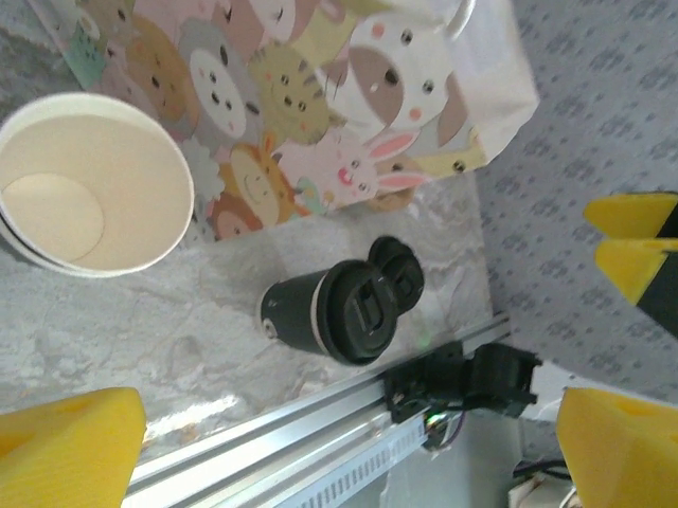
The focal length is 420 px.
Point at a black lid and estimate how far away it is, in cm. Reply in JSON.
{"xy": [361, 307], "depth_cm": 33.1}
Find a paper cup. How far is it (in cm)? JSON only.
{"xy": [97, 184], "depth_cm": 27.8}
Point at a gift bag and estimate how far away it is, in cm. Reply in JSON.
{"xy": [302, 108], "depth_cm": 20.9}
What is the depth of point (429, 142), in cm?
18.4
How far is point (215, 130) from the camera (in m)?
0.257
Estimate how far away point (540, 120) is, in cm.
78.0
